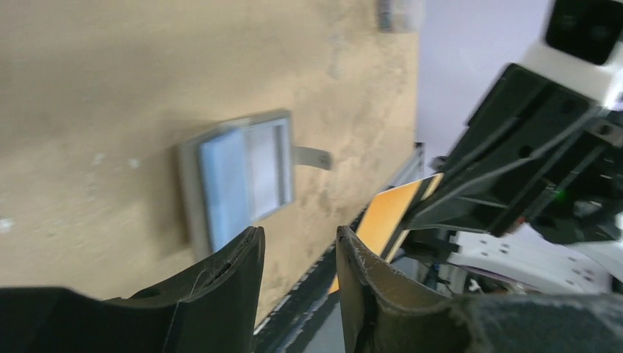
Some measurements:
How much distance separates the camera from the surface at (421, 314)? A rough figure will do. about 4 cm
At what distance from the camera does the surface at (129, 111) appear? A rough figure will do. about 20 cm
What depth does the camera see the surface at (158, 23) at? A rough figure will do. about 21 cm
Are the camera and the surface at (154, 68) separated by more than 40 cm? no
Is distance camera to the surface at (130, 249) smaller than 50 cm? yes
